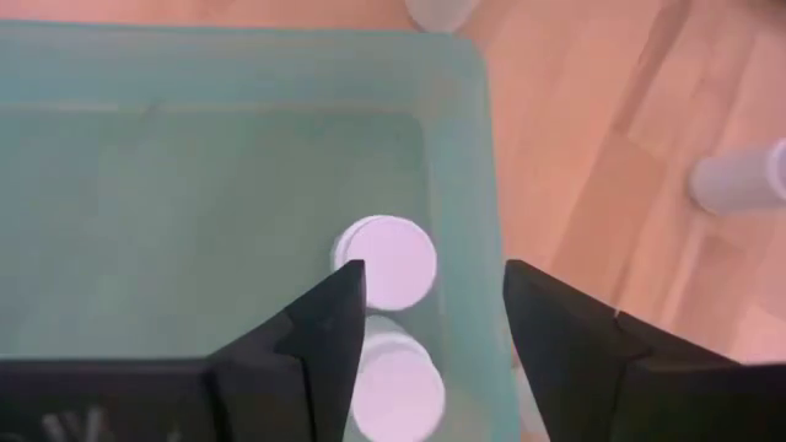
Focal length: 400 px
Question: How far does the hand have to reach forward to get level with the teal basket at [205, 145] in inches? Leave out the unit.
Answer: 4.7

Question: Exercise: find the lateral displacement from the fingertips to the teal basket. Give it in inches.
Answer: left: 4.3

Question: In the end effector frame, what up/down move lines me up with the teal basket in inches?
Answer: up: 0.7

